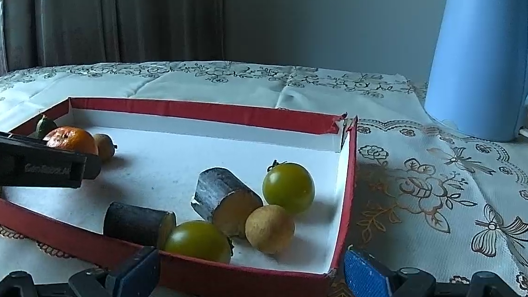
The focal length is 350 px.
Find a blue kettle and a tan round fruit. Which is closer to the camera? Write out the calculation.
Blue kettle: at (481, 93), depth: about 35.6 cm
Tan round fruit: at (269, 227), depth: about 19.6 cm
Compare the depths: 19.6 < 35.6
Answer: tan round fruit
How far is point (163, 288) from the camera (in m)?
0.183
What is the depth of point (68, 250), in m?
0.192
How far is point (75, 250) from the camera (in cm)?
18.7
